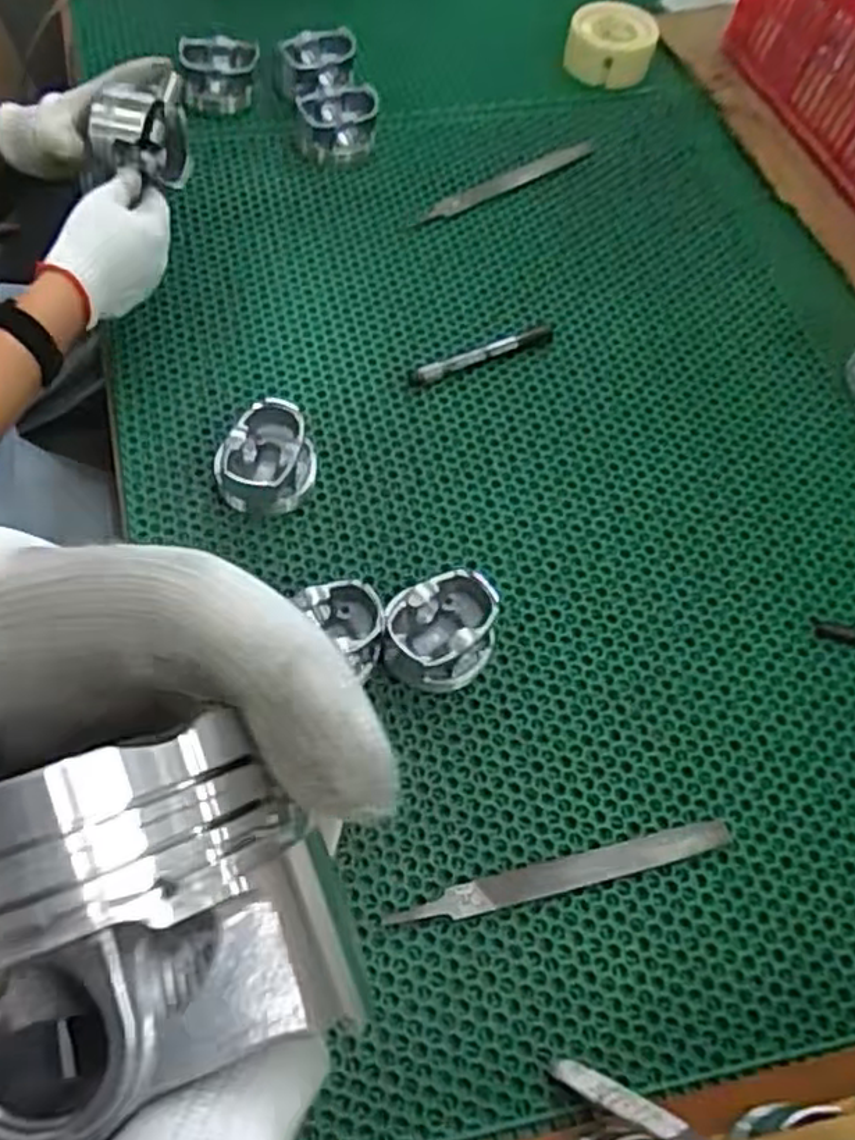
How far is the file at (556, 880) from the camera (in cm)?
57.9
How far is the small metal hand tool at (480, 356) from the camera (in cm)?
79.1
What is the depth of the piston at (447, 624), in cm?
64.0
